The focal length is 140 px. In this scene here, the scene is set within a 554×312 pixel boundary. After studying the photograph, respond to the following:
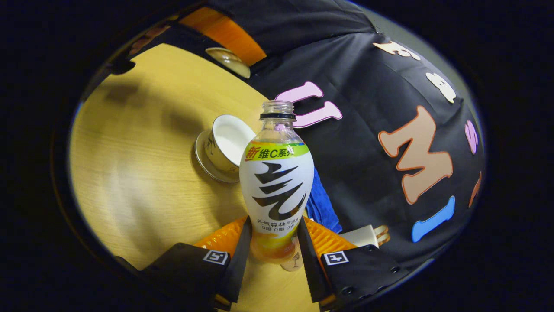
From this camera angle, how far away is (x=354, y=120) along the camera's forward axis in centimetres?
52.2

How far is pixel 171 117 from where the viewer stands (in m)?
0.161

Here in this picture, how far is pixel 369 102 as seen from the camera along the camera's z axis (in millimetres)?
474

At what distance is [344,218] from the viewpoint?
47.5 cm

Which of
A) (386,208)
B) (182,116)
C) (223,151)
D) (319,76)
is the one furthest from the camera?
(319,76)

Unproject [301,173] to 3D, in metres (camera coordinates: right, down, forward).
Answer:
(0.016, 0.011, 0.091)

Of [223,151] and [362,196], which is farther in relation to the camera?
[362,196]

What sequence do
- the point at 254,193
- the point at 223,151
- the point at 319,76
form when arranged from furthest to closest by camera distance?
the point at 319,76, the point at 223,151, the point at 254,193

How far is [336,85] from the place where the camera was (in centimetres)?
53.3

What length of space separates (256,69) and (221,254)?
94.4 cm

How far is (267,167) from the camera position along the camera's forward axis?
0.087 metres

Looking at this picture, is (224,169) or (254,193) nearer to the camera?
(254,193)

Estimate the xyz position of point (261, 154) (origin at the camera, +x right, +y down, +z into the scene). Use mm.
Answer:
(-11, -4, 90)

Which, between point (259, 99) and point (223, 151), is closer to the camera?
point (223, 151)

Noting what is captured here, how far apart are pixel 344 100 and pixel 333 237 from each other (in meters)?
0.645

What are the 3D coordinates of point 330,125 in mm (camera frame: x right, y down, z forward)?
(238, -174, 577)

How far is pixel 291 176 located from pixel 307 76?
28.07 inches

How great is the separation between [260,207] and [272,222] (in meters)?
0.019

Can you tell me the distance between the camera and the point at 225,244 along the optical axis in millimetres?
81

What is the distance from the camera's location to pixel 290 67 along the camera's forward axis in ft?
1.947

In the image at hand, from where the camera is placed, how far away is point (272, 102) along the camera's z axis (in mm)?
99

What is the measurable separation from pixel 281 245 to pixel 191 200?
4.38 inches

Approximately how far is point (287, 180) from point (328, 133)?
56.4cm
